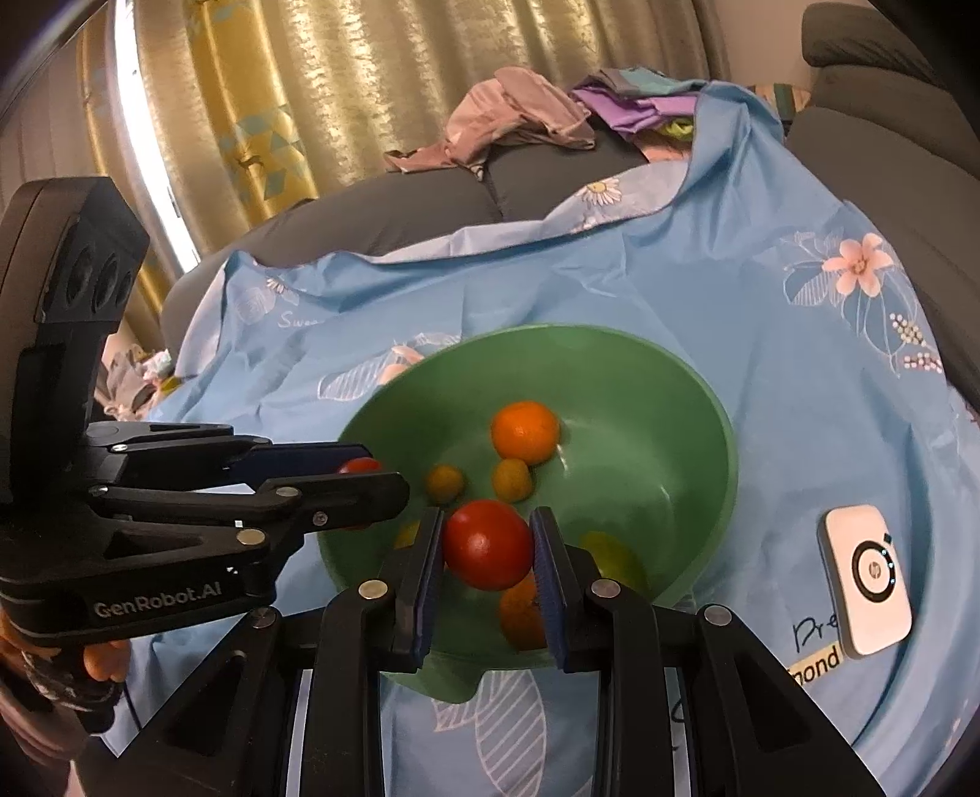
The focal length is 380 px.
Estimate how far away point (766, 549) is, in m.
0.165
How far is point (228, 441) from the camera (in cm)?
12.2
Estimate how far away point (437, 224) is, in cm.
55.6
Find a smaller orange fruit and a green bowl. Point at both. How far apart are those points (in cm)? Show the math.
Smaller orange fruit: at (525, 430), depth ~ 23.8 cm
Green bowl: at (641, 469), depth ~ 22.1 cm
Offset across the image ~ 7.6 cm
Depth offset = 23.8 - 22.1 = 1.7 cm
Distance = sqrt(offset across the image**2 + depth offset**2) = sqrt(7.6**2 + 1.7**2) = 7.8 cm
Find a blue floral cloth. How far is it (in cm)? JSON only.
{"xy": [726, 259], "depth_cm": 43.5}
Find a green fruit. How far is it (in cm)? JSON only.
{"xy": [617, 563], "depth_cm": 16.0}
